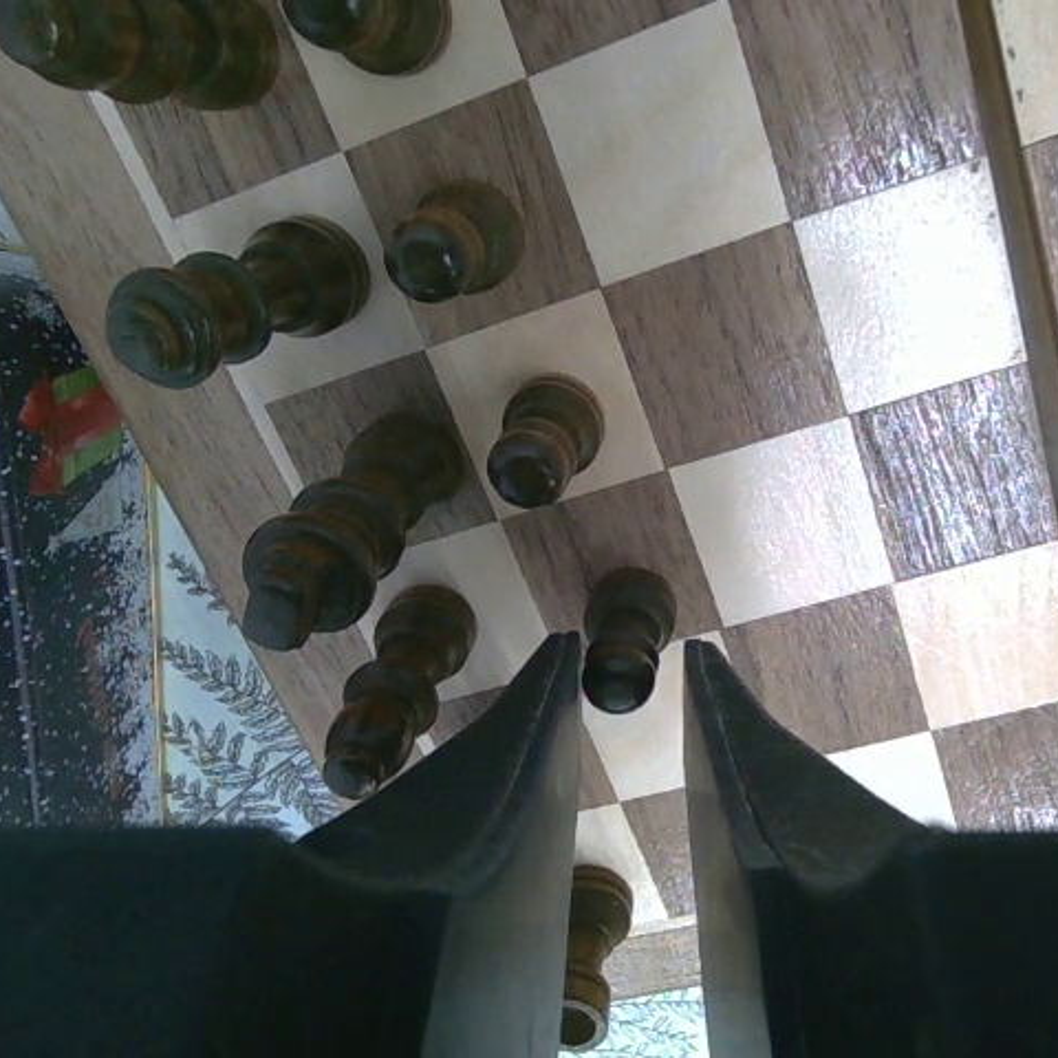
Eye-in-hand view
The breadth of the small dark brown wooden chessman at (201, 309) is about 0.5 in.
